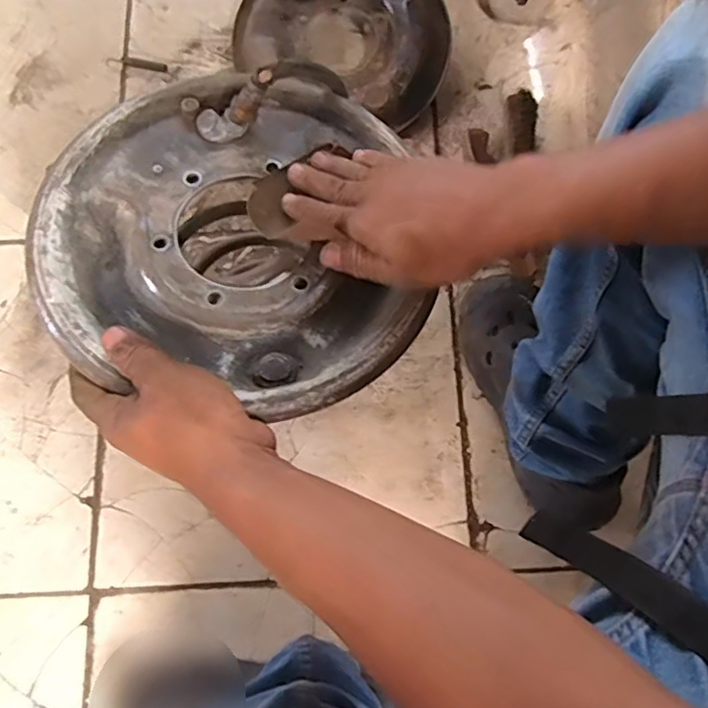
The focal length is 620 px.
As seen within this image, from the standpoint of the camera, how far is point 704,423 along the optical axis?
0.366 metres

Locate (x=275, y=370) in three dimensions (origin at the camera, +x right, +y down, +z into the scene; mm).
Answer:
(-51, 11, 404)

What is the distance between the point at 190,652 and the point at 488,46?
0.815 meters

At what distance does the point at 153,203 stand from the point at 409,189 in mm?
185

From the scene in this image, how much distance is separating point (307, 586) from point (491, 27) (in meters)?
0.789

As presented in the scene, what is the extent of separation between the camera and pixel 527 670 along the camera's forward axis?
25.2cm

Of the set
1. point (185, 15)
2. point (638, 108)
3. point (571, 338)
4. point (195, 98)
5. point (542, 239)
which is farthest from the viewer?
point (185, 15)

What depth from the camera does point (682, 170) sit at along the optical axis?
0.988ft

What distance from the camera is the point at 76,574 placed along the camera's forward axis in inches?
26.52

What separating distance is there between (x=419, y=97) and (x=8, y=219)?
20.85 inches

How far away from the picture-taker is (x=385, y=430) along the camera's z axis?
0.702 metres

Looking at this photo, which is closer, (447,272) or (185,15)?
(447,272)

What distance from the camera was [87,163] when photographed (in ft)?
1.430

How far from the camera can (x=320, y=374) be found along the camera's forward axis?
1.261 feet

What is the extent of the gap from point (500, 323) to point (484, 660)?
0.455 metres

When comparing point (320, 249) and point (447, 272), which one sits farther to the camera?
point (320, 249)

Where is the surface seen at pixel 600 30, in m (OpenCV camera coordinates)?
(0.333, -0.437, 0.818)

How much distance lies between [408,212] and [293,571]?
20.8 cm

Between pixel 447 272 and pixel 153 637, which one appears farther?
pixel 153 637

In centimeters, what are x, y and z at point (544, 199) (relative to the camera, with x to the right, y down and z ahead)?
(10.5, -8.5, 33.5)

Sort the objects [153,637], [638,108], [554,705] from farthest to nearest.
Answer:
[153,637], [638,108], [554,705]

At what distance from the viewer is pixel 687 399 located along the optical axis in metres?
0.374

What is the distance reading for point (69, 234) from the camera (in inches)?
16.52
